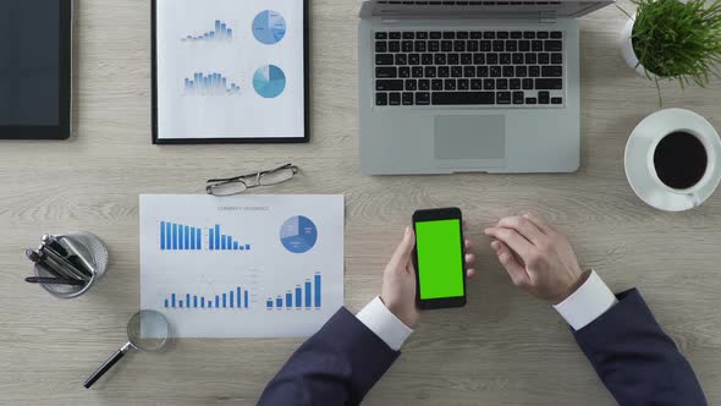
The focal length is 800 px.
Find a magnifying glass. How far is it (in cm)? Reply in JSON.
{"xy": [138, 339], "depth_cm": 116.5}
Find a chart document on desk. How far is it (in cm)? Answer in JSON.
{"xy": [241, 263], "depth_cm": 117.5}
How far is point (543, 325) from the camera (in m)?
1.18
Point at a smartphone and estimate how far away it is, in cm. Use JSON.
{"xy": [439, 258], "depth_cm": 114.1}
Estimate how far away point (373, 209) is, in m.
1.18
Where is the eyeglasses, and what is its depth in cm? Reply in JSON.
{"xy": [251, 181], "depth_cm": 117.3}
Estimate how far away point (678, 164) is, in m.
1.13
